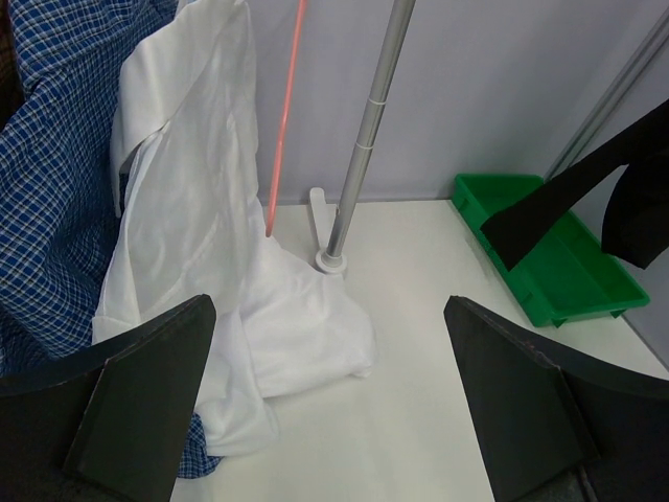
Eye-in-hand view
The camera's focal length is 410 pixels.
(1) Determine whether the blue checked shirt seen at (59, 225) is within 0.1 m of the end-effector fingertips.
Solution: no
